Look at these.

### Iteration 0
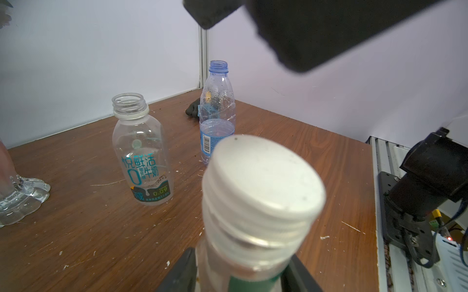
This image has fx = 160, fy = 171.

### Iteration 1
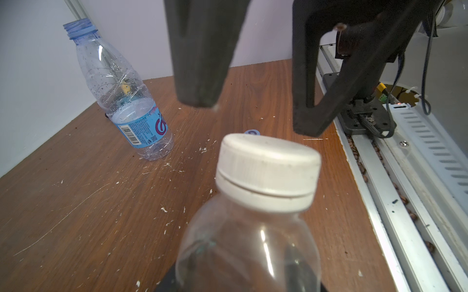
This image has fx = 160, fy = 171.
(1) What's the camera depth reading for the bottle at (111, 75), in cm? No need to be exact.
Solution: 21 cm
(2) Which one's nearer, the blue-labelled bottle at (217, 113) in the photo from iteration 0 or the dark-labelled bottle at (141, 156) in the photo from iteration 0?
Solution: the dark-labelled bottle
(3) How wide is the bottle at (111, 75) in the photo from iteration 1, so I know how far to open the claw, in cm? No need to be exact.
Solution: 6 cm
